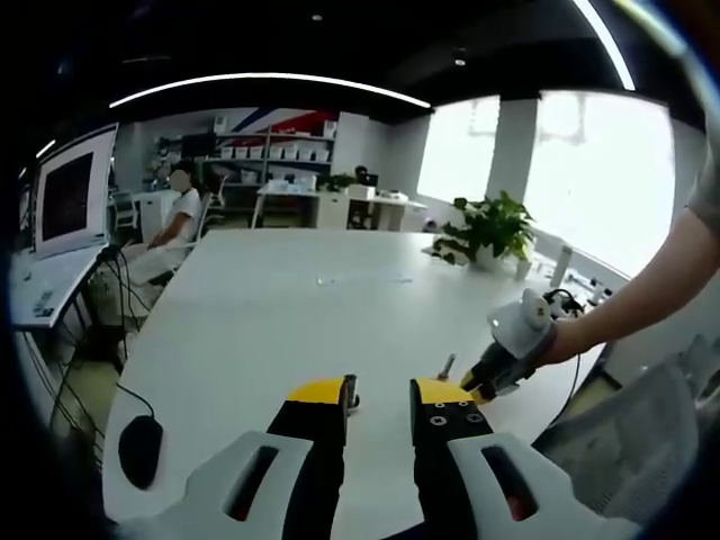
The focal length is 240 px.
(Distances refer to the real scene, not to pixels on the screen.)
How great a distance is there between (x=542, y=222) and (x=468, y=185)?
4.360ft

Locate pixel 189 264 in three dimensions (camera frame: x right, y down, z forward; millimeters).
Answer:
(-601, -31, 605)

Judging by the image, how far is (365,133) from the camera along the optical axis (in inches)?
191.46

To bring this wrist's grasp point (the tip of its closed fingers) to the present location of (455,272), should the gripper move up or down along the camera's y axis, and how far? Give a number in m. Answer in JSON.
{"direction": "up", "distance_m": 0.057}

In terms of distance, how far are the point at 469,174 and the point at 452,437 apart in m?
3.507

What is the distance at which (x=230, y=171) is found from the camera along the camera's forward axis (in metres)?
4.099

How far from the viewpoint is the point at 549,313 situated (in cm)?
21.5

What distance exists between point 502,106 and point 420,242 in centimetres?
253.8

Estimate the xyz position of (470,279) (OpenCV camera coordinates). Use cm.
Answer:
(37.3, 2.0, 86.6)

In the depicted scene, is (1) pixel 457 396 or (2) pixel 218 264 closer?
(1) pixel 457 396

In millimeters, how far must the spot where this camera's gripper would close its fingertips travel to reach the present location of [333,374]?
269

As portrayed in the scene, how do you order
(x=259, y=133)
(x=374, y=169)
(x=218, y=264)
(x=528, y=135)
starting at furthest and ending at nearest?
(x=374, y=169) → (x=259, y=133) → (x=528, y=135) → (x=218, y=264)

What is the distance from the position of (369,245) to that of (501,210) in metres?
0.612

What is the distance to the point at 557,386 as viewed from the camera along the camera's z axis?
1.171 feet

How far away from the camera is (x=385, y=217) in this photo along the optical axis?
3.473 m

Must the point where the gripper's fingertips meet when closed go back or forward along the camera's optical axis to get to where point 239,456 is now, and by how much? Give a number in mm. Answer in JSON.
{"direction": "back", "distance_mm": 81}

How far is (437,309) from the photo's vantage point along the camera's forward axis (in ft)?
1.998

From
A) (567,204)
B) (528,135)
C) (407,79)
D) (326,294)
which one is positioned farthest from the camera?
(407,79)

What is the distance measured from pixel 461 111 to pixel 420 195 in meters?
1.709

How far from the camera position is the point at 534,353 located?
9.22 inches

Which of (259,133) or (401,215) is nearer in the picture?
(401,215)

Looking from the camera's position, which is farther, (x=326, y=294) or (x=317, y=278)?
(x=317, y=278)

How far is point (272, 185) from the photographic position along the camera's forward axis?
9.293 feet

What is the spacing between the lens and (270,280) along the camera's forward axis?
615 millimetres

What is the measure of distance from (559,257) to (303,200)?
429.6 cm

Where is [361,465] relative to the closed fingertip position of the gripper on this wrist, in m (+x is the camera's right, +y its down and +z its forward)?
(-0.012, 0.181, 0.096)

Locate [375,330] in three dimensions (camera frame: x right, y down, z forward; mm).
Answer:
(3, 117, 493)
